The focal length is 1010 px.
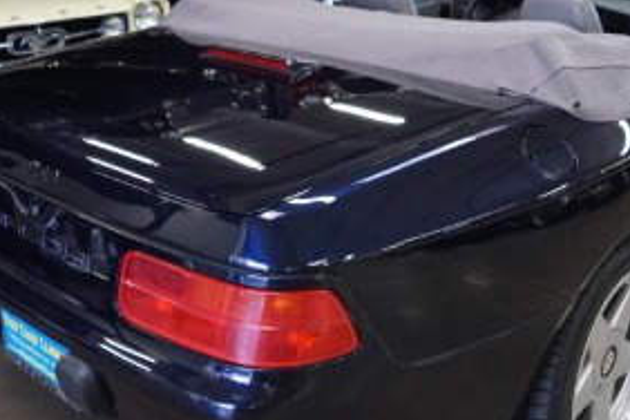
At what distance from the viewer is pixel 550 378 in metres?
2.02

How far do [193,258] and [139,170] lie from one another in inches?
9.0

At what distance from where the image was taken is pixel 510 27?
7.37ft

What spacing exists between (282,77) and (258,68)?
0.33 ft

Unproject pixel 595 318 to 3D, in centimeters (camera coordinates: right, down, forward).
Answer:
(59, 23, 208)

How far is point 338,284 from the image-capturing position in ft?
5.33

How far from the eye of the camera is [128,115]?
206 cm

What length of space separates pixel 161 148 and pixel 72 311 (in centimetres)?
35

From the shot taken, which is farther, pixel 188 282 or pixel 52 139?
pixel 52 139

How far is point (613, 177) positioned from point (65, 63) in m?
1.35

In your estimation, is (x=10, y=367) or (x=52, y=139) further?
(x=10, y=367)

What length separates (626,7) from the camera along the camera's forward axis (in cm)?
346

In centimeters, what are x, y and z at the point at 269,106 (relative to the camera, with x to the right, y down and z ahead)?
(-9, -21, 206)

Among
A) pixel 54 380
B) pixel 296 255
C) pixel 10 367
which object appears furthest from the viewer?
pixel 10 367

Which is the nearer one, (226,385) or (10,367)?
(226,385)

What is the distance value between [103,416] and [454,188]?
78cm

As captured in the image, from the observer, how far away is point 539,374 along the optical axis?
2.03 metres

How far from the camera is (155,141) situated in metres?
1.91

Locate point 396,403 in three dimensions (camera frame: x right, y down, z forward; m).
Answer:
(0.14, 0.33, 1.73)

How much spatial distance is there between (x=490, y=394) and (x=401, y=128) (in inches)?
20.8

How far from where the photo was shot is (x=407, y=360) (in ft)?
5.65

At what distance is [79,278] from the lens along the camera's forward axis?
1914 millimetres

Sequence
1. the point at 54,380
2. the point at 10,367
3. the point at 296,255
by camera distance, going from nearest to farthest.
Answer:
the point at 296,255
the point at 54,380
the point at 10,367
